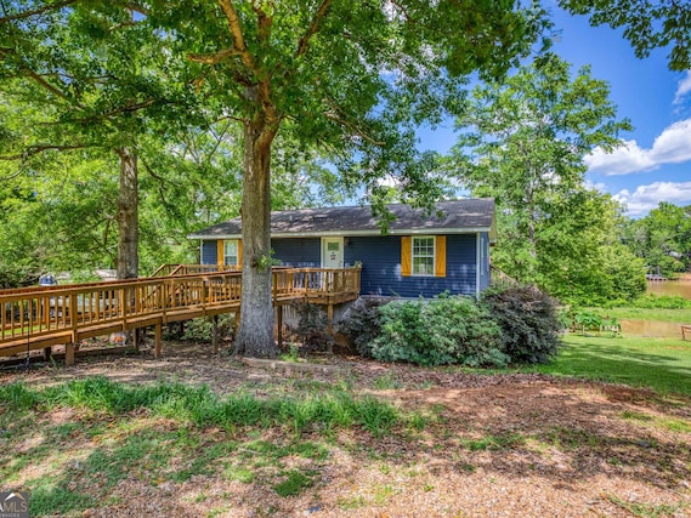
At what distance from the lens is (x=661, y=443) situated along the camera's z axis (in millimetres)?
3955

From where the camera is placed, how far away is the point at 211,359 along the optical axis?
8.40 meters

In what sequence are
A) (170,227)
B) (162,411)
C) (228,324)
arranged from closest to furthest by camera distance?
(162,411)
(228,324)
(170,227)

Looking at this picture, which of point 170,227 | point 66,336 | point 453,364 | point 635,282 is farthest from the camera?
point 635,282

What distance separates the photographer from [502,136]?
20568mm

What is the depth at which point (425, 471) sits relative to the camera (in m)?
3.35

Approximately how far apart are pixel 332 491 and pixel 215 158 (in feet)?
67.1

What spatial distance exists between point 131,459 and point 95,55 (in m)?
8.21

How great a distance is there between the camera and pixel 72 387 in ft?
16.5

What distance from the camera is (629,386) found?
6771 millimetres

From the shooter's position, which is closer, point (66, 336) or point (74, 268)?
point (66, 336)

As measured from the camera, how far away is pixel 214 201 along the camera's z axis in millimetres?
19572

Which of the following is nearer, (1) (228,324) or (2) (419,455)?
(2) (419,455)

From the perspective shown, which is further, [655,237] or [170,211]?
[655,237]

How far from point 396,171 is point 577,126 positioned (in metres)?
13.9

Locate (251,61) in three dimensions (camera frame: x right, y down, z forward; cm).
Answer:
(-140, -296, 564)

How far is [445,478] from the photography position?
10.6 ft

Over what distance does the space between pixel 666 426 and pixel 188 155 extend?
72.3ft

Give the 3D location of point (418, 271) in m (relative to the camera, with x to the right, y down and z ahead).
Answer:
(2.59, 0.44, 13.55)

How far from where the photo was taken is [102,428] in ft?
13.6

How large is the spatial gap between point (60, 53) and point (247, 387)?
23.7 feet

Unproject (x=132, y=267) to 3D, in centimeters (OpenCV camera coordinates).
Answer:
(-627, 25, 1106)

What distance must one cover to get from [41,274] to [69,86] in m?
8.76
